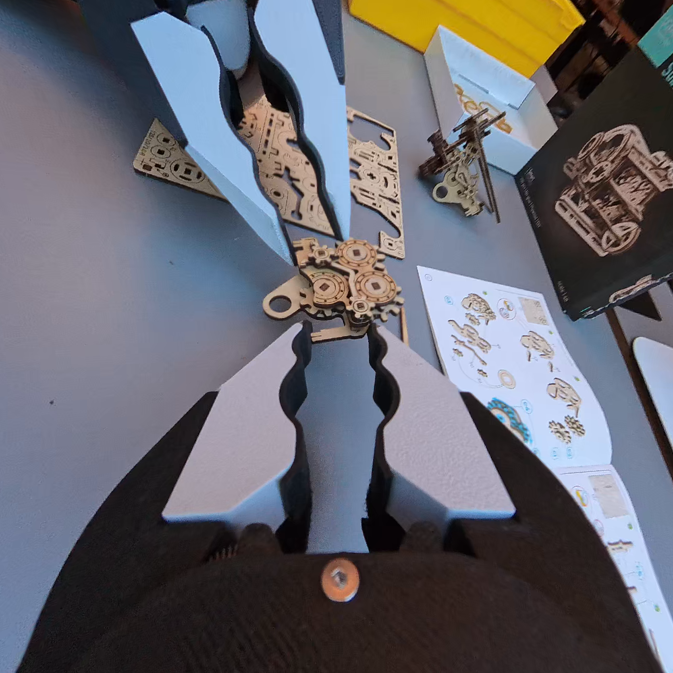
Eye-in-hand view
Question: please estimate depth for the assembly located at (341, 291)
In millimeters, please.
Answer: 147 millimeters.

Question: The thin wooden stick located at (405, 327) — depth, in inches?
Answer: 8.5 inches.

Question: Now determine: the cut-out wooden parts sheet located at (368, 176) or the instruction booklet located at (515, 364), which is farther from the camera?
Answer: The cut-out wooden parts sheet.

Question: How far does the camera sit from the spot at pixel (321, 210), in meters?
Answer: 0.237 meters.

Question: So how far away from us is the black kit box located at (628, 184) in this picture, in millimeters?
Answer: 267 millimeters.

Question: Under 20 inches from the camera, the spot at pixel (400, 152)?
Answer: Yes.

